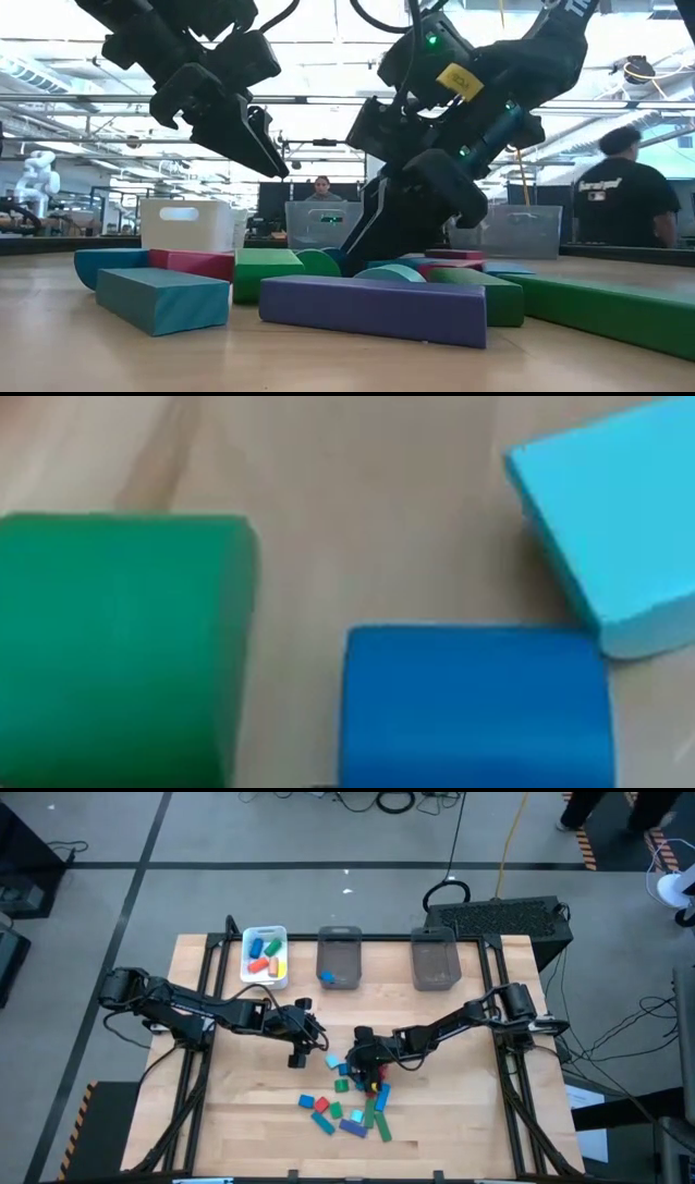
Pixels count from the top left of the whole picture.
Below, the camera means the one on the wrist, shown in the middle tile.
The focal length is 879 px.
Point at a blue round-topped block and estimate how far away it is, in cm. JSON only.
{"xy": [476, 773], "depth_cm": 9.2}
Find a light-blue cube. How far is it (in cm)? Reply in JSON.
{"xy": [677, 508], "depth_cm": 11.0}
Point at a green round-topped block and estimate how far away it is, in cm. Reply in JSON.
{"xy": [101, 686], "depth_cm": 10.1}
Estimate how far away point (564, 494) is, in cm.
11.1
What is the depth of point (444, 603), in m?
0.123
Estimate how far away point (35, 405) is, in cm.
13.4
